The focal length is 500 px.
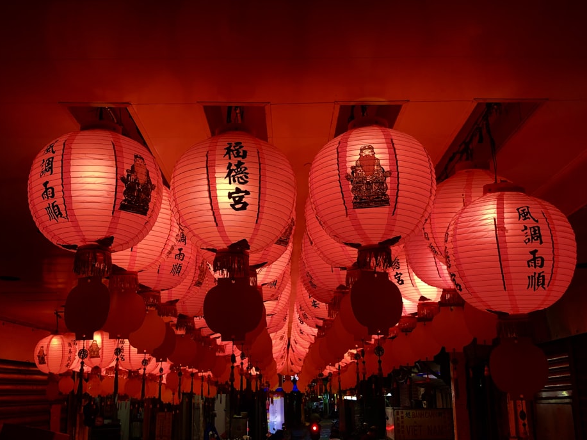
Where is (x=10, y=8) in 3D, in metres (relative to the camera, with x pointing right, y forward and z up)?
(-1.22, 2.17, 0.91)

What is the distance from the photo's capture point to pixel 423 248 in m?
3.26

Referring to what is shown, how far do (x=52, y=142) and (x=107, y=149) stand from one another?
27 centimetres

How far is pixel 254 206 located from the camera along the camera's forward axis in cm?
229

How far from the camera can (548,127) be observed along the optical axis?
3.28m

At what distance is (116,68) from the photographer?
2.60 m

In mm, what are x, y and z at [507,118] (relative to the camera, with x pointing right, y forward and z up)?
(1413, 3330, 670)

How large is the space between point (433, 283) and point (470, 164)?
790 millimetres

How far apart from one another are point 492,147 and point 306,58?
1444 millimetres

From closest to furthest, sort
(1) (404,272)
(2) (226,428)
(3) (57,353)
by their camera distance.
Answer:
(1) (404,272) < (3) (57,353) < (2) (226,428)

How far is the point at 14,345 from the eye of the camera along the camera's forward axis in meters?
11.0

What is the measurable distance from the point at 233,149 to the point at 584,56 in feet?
5.99

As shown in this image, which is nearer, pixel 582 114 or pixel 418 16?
pixel 418 16

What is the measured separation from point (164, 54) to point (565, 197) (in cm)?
357

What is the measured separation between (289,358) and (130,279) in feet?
41.5

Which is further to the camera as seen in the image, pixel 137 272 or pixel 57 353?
pixel 57 353

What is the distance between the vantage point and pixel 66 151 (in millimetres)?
2286

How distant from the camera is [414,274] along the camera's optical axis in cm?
364

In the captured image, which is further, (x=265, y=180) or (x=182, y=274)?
(x=182, y=274)

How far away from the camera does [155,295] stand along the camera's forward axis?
3.25m

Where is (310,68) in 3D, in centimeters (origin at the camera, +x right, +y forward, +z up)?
(9, 262, 79)

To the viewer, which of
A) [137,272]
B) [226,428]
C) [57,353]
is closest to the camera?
[137,272]

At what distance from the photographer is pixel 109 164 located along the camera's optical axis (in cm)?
229
